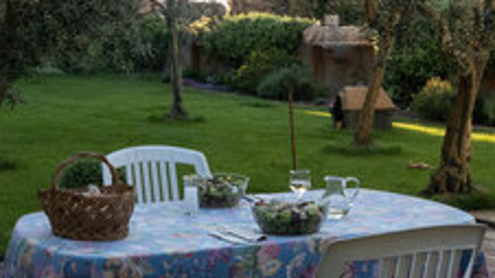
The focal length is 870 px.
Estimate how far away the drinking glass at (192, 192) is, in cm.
378.5
